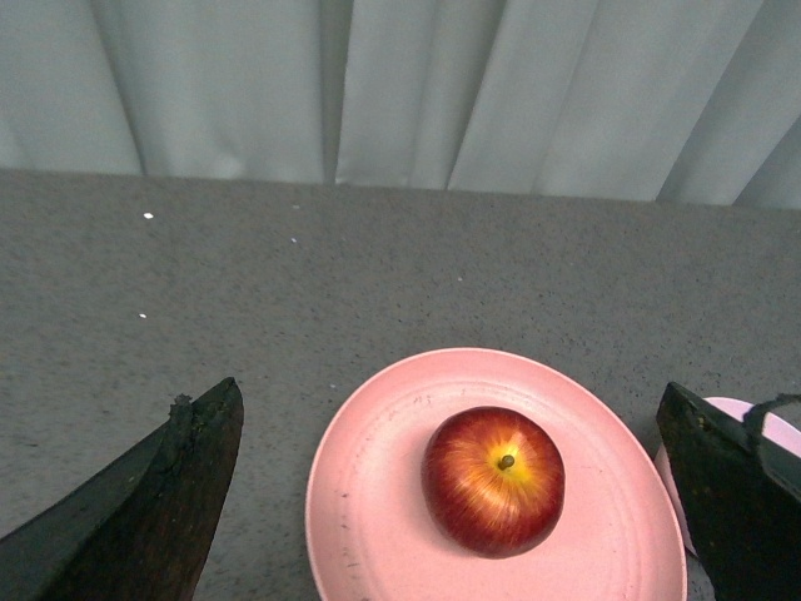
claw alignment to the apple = right by 3.9 cm, down by 13.4 cm
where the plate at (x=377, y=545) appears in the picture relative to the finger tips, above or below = below
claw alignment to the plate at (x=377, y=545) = left by 2.3 cm, down by 19.7 cm
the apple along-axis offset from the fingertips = 10.3 cm
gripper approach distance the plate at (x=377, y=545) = 10.3 cm
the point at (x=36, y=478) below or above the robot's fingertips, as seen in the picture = below
